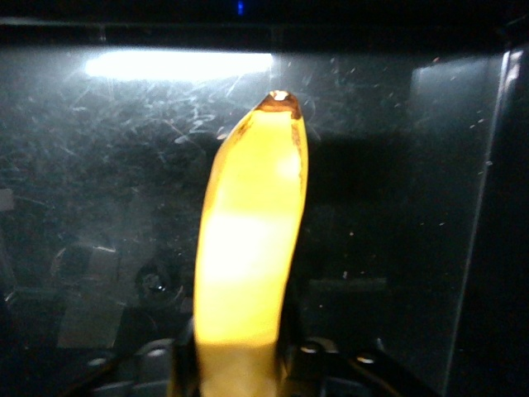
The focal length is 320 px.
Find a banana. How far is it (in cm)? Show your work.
Location: (254, 202)
Endpoints: (199, 237), (292, 250)
Size in pixels = √((292 − 199)² + (250 − 237)²) = 94 px
Real size ≈ 3.3 cm
Depth = focal length × real size ÷ size in pixels = 320 × 3.3 ÷ 94 = 11.2 cm
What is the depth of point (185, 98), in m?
0.13
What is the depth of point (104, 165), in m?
0.14
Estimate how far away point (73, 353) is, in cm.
16.0
